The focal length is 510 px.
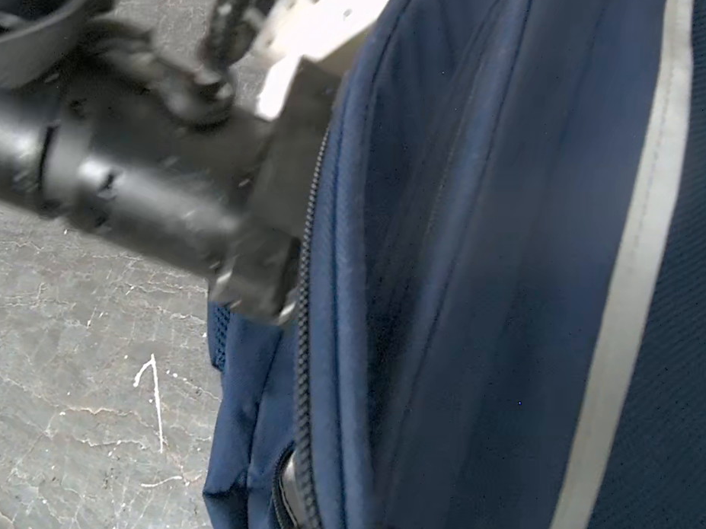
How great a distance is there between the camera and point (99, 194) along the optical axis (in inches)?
5.49

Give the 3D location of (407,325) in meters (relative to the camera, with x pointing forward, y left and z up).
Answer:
(0.116, -0.012, -0.013)

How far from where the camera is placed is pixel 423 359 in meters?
0.114

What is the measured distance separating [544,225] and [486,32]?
0.055 metres

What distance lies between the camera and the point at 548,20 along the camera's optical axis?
0.145 meters

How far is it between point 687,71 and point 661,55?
12 millimetres

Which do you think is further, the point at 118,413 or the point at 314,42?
the point at 118,413

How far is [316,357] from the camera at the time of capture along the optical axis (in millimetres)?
91

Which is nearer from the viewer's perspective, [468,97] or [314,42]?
[468,97]

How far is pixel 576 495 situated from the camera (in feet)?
0.458

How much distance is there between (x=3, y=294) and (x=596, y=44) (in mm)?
511

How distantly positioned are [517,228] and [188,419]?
0.302 metres

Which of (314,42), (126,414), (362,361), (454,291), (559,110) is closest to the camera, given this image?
(362,361)

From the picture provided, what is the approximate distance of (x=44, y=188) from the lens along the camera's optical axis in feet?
0.449

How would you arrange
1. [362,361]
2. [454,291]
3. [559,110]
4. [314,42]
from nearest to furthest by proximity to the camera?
[362,361] → [454,291] → [559,110] → [314,42]

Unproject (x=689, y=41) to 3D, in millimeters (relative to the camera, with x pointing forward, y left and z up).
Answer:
(169, -112, 69)

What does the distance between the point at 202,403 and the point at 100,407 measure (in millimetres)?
90

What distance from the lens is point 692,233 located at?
0.162 meters

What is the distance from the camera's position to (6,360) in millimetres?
438

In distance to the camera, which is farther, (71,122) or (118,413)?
(118,413)

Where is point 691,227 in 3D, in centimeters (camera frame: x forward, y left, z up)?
(16.2, -10.7, 1.1)

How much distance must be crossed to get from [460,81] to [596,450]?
102 millimetres

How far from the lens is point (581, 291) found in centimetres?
14.3
